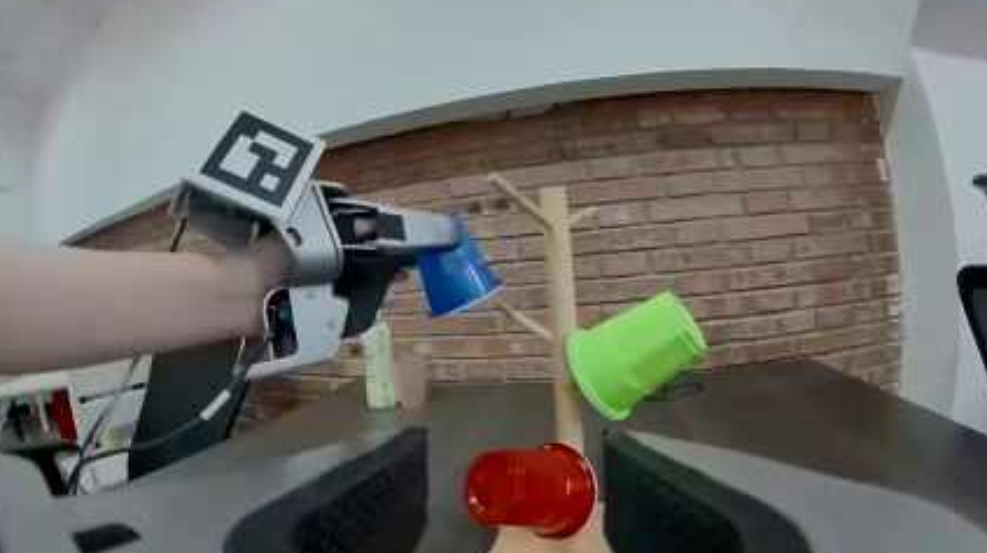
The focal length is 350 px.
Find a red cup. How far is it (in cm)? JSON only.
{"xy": [540, 488], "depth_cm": 20.2}
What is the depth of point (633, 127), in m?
0.808
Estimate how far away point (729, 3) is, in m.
0.627
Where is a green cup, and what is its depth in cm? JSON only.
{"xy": [642, 346], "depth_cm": 21.4}
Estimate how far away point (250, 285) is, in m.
0.187
